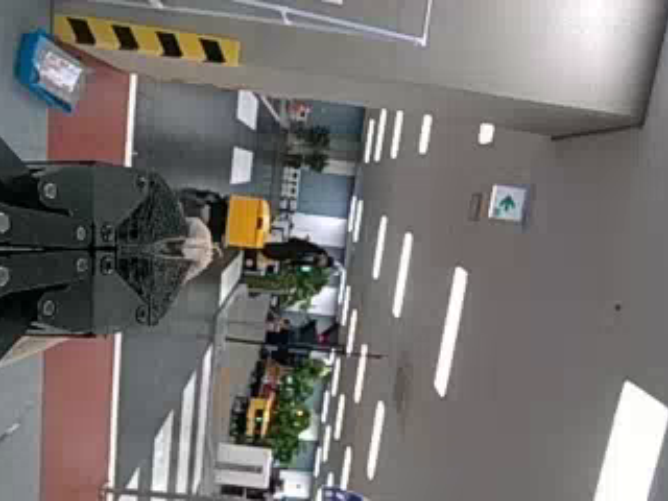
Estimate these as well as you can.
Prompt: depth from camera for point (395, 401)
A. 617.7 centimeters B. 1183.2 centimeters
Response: A

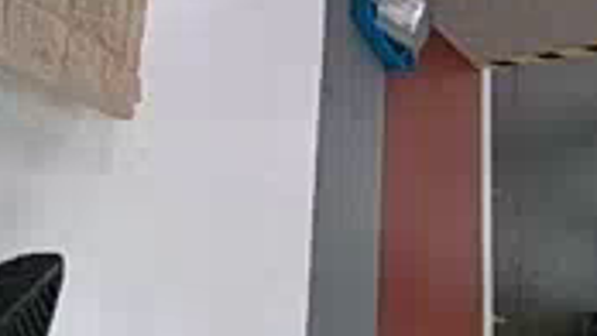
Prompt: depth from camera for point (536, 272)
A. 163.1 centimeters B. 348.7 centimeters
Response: B

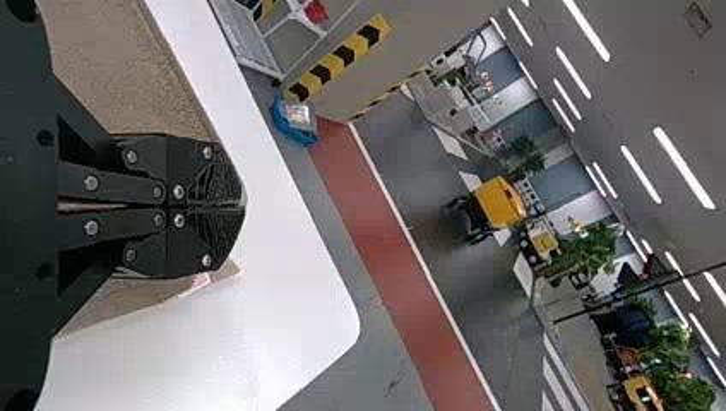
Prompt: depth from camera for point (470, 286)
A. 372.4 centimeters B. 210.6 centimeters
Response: A

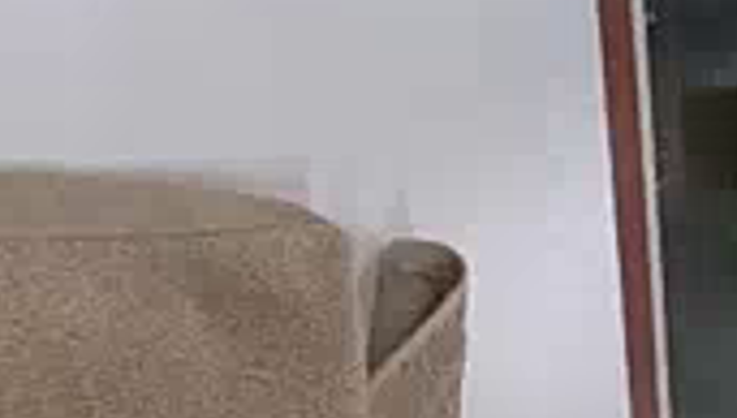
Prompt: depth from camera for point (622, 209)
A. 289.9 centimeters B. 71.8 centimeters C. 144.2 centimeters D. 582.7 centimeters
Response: A

